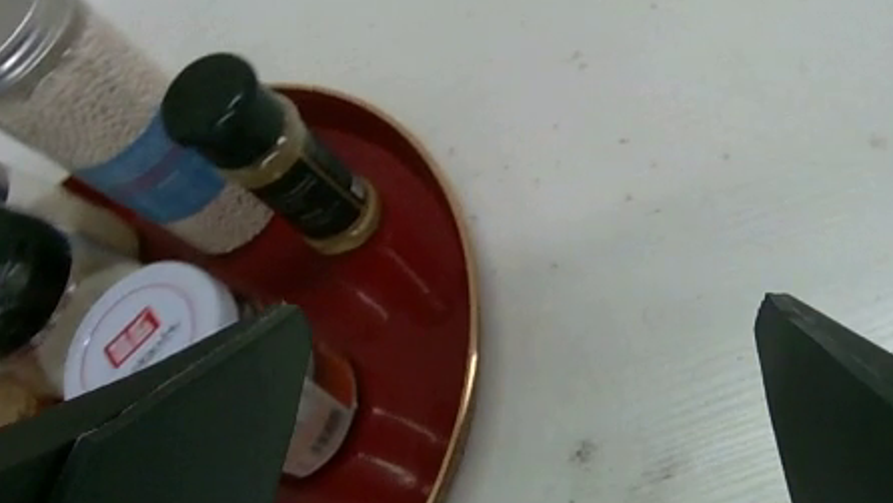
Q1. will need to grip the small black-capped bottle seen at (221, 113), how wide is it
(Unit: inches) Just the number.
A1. 1.4

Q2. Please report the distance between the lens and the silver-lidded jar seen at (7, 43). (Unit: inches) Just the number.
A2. 10.7

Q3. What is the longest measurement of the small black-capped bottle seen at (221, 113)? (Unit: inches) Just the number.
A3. 4.2

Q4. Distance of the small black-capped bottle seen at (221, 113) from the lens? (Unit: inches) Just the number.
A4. 11.3

